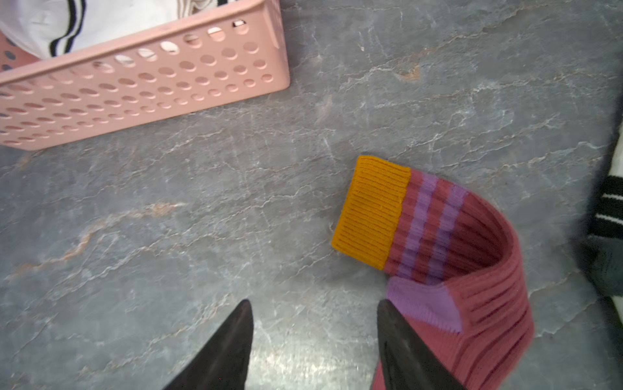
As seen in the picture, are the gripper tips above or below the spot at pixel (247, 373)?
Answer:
The gripper tips appear above the spot at pixel (247, 373) in the picture.
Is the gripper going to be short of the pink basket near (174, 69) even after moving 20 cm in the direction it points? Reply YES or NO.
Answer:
NO
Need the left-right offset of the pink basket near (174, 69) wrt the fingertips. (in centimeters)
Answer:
It's 9.4 cm to the left.
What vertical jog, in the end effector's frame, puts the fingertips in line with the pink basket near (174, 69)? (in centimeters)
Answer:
The gripper should go 8.9 cm up.
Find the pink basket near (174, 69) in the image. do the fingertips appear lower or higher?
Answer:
The fingertips are lower in the image.
